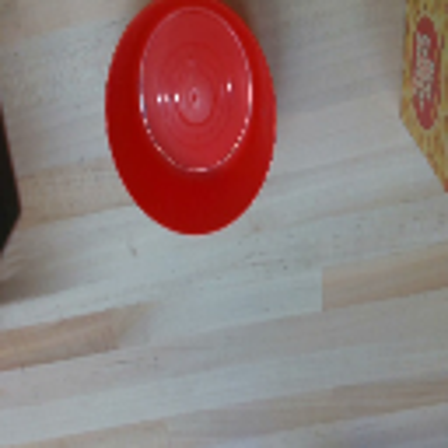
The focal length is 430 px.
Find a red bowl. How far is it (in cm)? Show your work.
Pixel: (190, 96)
Endpoints: (106, 117), (274, 117)
Size in the image = 274 - 106 = 168 px
Real size ~ 12.8 cm
Depth = focal length * real size / size in the image = 430 * 12.8 / 168 = 32.8 cm
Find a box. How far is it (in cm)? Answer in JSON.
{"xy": [425, 82], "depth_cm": 30.5}
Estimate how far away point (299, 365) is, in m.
0.455
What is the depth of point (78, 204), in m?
0.393
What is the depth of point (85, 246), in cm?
40.8
